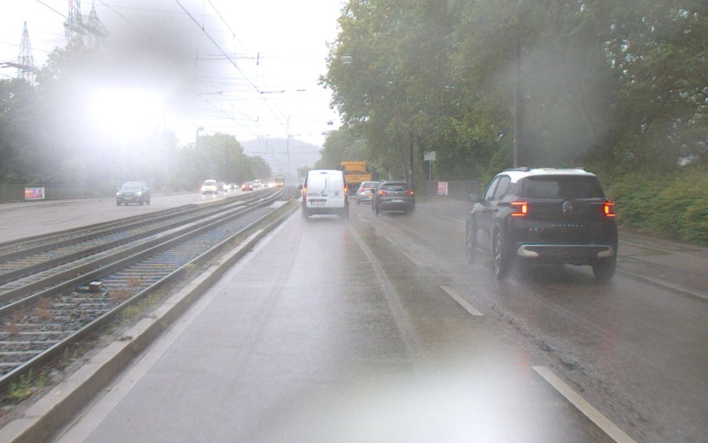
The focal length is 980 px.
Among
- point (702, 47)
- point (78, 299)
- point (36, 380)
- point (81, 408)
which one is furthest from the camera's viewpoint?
point (702, 47)

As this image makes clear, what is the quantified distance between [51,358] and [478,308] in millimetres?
4903

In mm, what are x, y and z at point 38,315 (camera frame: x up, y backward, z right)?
(-1157, -12802, -4091)

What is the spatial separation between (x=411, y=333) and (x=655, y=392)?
3.19 meters

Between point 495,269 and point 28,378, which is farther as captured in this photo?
point 495,269

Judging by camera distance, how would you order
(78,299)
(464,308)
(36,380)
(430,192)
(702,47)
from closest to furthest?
(36,380) < (464,308) < (78,299) < (702,47) < (430,192)

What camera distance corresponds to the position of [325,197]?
117 ft

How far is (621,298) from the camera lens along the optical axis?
1379 cm

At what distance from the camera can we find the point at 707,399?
697 centimetres

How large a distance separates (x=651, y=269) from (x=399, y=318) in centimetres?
711

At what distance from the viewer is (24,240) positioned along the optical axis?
2682 centimetres

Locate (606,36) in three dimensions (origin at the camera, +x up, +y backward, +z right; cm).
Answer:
(577, -3201, 826)

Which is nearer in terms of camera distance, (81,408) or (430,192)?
(81,408)

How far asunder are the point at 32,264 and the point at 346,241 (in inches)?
600

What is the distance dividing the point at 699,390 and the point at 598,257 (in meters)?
6.57

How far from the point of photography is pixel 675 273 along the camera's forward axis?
1558 centimetres

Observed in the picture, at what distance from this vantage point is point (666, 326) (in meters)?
10.3

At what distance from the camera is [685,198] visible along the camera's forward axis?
23.9 metres

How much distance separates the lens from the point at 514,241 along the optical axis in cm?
1398

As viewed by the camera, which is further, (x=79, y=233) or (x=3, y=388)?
(x=79, y=233)

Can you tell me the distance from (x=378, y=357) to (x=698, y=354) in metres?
2.85

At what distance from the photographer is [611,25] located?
30070 millimetres

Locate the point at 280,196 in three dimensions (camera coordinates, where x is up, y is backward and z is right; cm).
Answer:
(85, -3536, -263)
